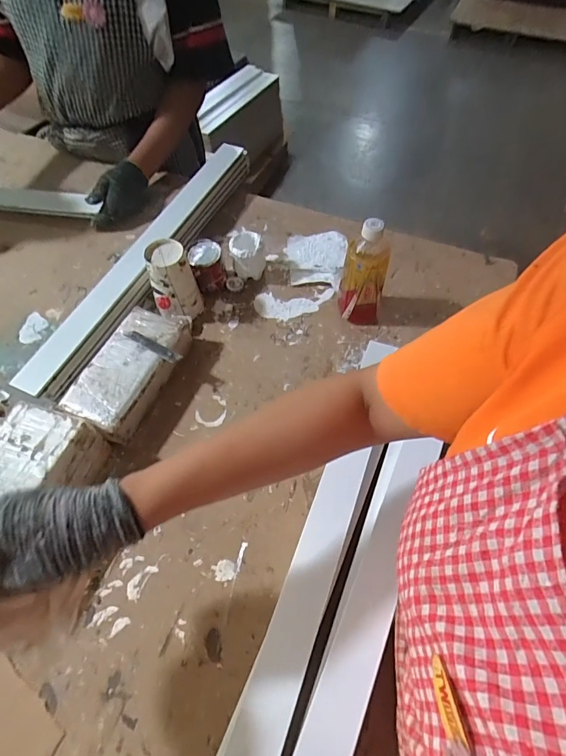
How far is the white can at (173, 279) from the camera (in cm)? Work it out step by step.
Endpoints: (165, 239), (192, 319)
Real span ~ 14.2 cm
Apparent span = sqrt((192 - 165)**2 + (319 - 239)**2) = 84 px
Focal length ~ 420 px
Distance = focal length * real span / apparent span = 420 * 14.2 / 84 = 71.0 cm
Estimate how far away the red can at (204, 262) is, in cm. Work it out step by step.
Endpoints: (202, 239), (211, 292)
Real span ~ 9.7 cm
Apparent span = sqrt((211 - 202)**2 + (292 - 239)**2) = 54 px
Distance = focal length * real span / apparent span = 420 * 9.7 / 54 = 75.4 cm
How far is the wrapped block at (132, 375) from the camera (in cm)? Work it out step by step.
Endpoints: (185, 317), (106, 437)
Real span ~ 22.2 cm
Apparent span = sqrt((185 - 106)**2 + (437 - 317)**2) = 144 px
Distance = focal length * real span / apparent span = 420 * 22.2 / 144 = 64.8 cm
